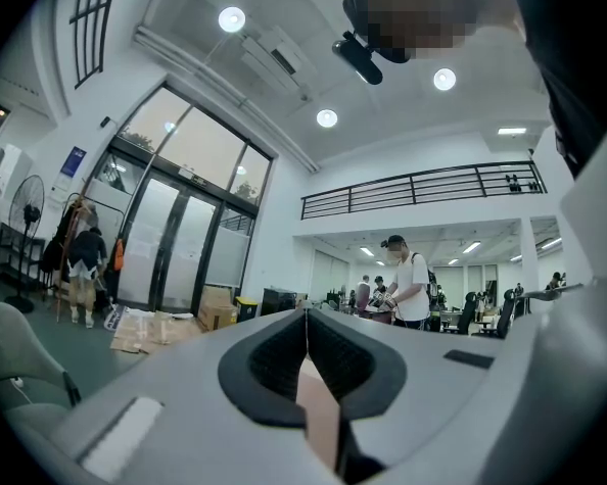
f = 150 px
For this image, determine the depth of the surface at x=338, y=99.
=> I'd say 300.3 cm.
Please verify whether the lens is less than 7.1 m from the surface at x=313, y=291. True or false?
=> True.
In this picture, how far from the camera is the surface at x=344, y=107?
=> The surface at x=344, y=107 sits about 317.6 cm away.
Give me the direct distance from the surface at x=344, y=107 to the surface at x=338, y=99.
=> 27.8 cm
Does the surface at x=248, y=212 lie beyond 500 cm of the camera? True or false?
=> False.
